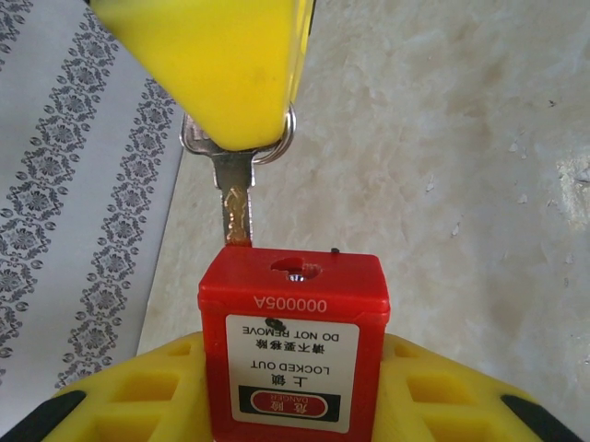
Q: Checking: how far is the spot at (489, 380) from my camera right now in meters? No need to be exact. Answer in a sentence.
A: I'd estimate 0.07 meters.
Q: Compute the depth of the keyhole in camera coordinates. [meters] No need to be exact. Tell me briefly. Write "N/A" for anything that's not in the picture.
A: 0.08 meters.
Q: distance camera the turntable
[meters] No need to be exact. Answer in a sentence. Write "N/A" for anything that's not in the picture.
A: N/A
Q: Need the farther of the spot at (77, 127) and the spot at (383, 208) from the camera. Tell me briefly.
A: The spot at (77, 127).
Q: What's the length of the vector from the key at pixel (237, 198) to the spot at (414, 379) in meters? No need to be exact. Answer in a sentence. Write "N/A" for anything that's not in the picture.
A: They're about 0.06 meters apart.
